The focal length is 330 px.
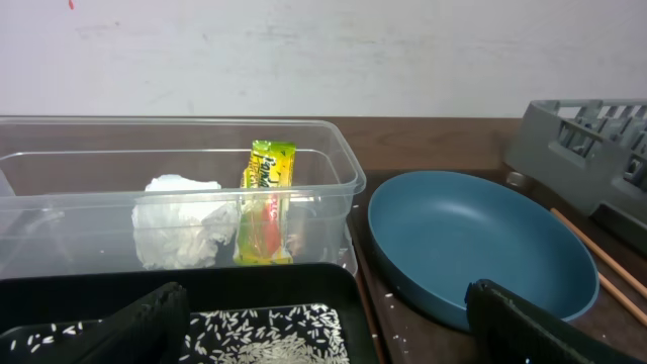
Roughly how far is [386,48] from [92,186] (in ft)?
1.579

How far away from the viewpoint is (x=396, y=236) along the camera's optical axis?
0.343 m

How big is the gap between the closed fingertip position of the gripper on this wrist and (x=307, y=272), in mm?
171

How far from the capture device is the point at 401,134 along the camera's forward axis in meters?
0.582

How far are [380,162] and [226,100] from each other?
283 millimetres

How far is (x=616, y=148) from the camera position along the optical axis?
1.254 feet

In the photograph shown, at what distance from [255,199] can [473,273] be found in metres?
0.223

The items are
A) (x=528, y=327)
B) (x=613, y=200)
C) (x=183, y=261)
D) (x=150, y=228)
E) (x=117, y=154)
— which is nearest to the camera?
(x=528, y=327)

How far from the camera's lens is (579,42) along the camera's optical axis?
64.0cm

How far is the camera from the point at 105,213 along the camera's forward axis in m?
0.219

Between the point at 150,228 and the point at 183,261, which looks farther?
the point at 183,261

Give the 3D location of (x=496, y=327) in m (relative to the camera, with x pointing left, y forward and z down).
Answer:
(-0.043, 0.081, 0.036)

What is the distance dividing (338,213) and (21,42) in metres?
0.532

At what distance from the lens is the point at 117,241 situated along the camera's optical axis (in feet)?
0.766

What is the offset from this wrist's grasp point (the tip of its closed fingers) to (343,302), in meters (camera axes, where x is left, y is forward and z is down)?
(-0.015, 0.170, 0.063)

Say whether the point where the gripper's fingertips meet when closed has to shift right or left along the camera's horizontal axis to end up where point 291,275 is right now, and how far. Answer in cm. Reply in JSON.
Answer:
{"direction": "left", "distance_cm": 2.6}

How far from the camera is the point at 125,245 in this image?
237mm

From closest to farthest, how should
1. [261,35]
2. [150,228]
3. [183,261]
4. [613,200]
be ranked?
[150,228]
[183,261]
[613,200]
[261,35]

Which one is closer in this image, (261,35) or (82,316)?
(82,316)

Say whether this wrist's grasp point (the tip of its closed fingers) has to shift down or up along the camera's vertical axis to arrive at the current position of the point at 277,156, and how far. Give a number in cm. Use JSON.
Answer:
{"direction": "up", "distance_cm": 6.0}

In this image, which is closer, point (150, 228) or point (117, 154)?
point (150, 228)

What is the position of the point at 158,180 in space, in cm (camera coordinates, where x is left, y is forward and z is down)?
(17.4, 33.8, -0.2)

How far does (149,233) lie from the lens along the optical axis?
235mm

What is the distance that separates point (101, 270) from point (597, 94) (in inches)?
36.92

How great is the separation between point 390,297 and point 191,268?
169mm

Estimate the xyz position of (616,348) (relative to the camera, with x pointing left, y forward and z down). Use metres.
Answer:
(-0.239, 0.269, 0.137)

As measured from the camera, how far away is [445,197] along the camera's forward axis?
38.5 cm
